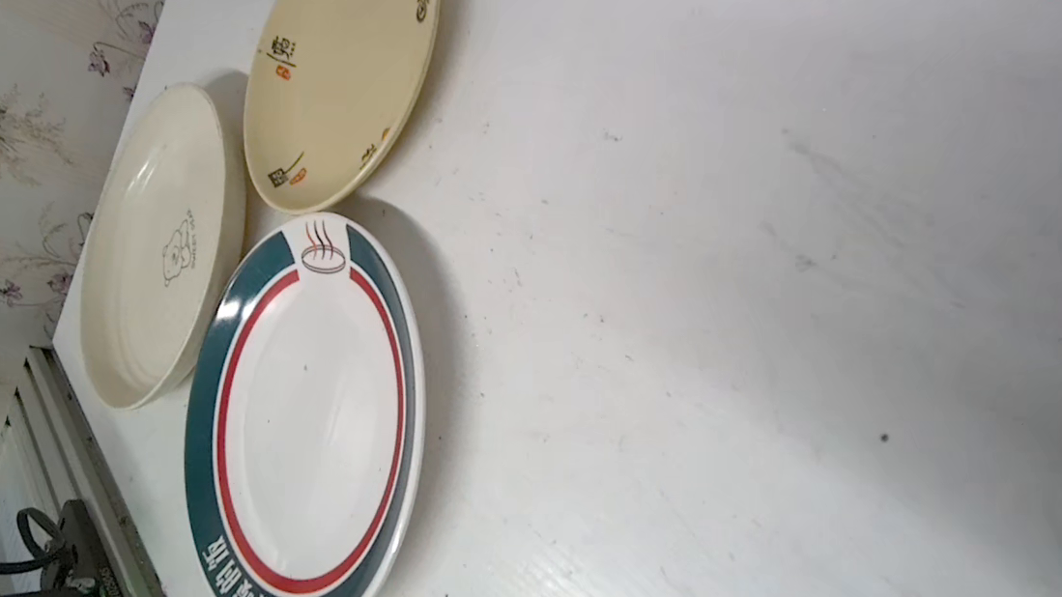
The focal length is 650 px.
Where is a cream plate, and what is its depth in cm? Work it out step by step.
Location: (172, 207)
Opposite edges: (103, 399), (214, 107)
Size in the image = sqrt((214 - 103)^2 + (399 - 107)^2) = 312 px
True size: about 19.5 cm
Depth = focal length * true size / size in the image = 650 * 19.5 / 312 = 40.6 cm
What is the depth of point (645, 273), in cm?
20.7
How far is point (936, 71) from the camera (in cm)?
16.5
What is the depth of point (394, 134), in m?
0.28
